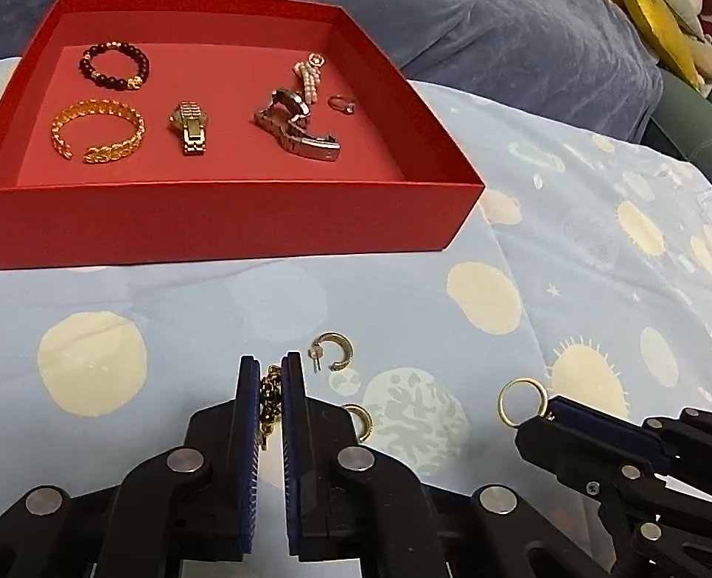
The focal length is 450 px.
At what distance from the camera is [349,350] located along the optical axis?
0.655 feet

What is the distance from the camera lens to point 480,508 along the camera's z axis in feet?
0.231

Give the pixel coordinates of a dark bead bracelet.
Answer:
[116,68]

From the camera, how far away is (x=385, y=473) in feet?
0.263

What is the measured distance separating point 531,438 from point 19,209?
212 millimetres

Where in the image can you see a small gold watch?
(189, 125)

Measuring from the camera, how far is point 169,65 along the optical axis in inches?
11.53

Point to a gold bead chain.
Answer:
(270,405)

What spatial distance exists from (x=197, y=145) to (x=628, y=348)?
0.995 ft

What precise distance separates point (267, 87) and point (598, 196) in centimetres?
30.7

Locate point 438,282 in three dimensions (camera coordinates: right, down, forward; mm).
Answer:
(45, -3, 245)

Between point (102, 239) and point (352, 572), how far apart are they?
0.166 m

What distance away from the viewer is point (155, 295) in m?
0.184

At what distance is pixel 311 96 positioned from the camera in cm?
30.9

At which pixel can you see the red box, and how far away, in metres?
(221, 213), 0.180 metres

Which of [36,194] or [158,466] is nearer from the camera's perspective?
[158,466]

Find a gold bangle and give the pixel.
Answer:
(97, 130)

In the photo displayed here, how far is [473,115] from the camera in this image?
0.372 m

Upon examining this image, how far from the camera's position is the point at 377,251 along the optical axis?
24.0 centimetres

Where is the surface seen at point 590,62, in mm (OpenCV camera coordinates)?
(591, -519, 899)

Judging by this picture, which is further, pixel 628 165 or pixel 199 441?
pixel 628 165

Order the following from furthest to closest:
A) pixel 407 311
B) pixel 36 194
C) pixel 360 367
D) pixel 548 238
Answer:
1. pixel 548 238
2. pixel 407 311
3. pixel 360 367
4. pixel 36 194
